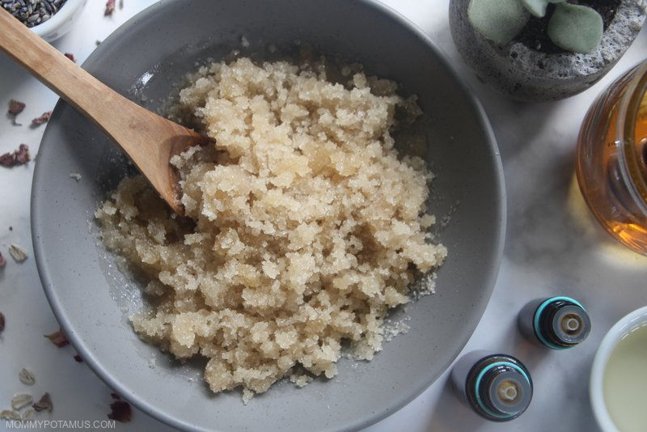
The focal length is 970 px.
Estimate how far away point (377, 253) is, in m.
0.368
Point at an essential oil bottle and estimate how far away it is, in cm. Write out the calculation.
Pixel: (492, 385)
Opposite edges: (454, 366), (530, 402)
Size in pixels = sqrt((530 - 454)**2 + (402 - 366)**2) = 84 px
Physical size ~ 3.2 cm
Depth = focal length * physical size / size in pixels = 970 * 3.2 / 84 = 37.0 cm
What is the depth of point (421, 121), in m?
0.386
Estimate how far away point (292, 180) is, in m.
0.358
